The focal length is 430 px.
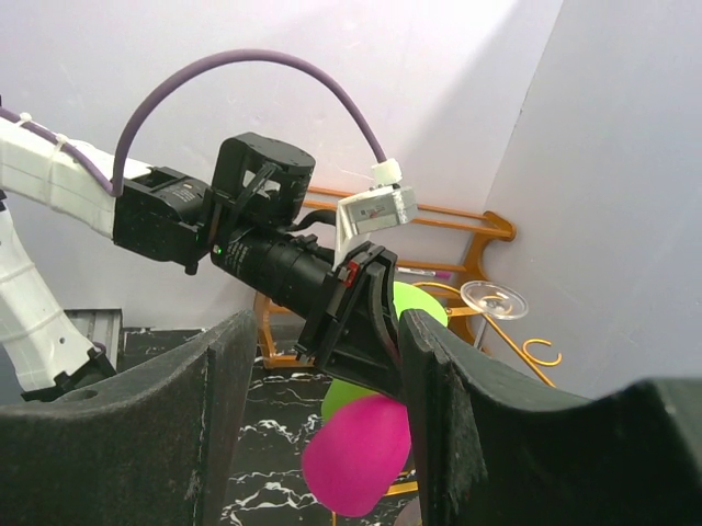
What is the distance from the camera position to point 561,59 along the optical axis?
0.821m

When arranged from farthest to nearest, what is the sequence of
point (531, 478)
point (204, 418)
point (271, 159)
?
1. point (271, 159)
2. point (204, 418)
3. point (531, 478)

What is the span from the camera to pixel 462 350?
0.332 ft

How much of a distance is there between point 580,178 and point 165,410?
33.99 inches

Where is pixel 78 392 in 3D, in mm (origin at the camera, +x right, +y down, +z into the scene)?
(-48, 22, 74)

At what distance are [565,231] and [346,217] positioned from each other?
65.3cm

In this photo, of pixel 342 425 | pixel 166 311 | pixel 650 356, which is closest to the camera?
pixel 342 425

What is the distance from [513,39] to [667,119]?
31.7 cm

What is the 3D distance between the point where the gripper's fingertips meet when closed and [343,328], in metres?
0.188

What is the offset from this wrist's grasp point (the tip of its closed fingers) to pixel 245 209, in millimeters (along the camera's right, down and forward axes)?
(-74, -61, 185)

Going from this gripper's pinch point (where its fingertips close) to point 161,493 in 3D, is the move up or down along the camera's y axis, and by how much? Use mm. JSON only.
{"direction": "down", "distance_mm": 21}

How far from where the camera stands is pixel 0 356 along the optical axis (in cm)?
65.4

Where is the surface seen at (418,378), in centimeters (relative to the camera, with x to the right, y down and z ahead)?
(1.9, 3.1, 12.0)

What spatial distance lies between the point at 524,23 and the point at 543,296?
20.63 inches

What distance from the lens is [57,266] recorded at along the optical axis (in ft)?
2.399

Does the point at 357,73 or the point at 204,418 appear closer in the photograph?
the point at 204,418

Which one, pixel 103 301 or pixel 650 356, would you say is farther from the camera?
pixel 103 301

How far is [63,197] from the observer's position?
35.8cm

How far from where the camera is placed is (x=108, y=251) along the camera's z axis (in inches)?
29.46

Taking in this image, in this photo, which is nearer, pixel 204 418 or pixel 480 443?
pixel 480 443

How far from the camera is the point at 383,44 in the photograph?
29.21 inches

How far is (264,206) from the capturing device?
1.089 feet

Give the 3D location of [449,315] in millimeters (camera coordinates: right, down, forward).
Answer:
(95, 47, 423)

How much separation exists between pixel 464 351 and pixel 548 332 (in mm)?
821

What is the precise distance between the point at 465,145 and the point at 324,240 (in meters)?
0.354

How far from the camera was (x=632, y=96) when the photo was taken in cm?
70.5

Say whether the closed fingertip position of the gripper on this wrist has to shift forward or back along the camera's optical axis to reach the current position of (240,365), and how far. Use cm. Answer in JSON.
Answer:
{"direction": "back", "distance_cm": 2.3}
